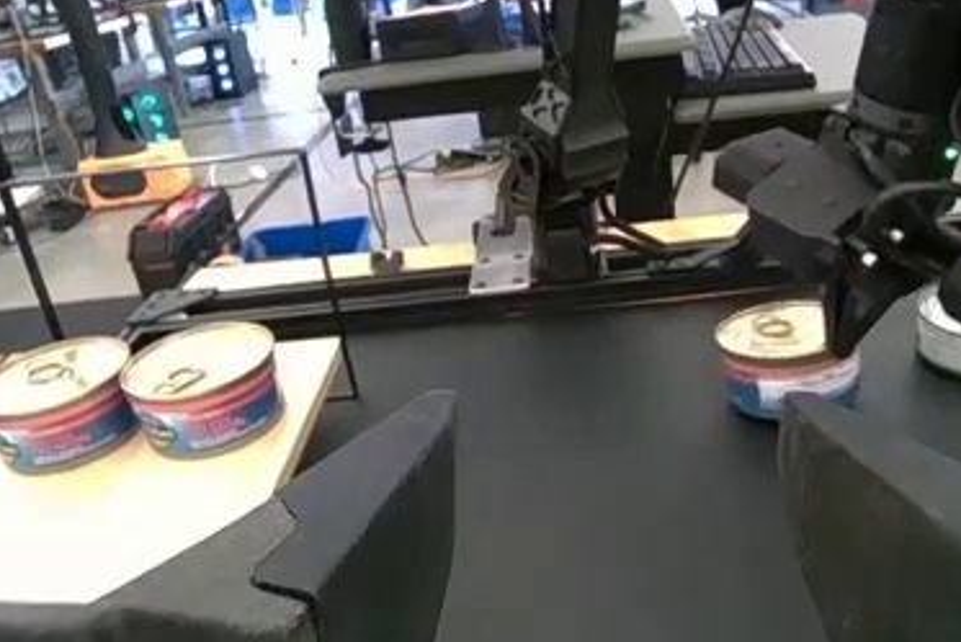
distance camera the tin at (199,380)
[cm]
Answer: 47 cm
Can you tell whether the tin at (199,380) is broader than 15 cm? Answer yes or no.
Answer: no
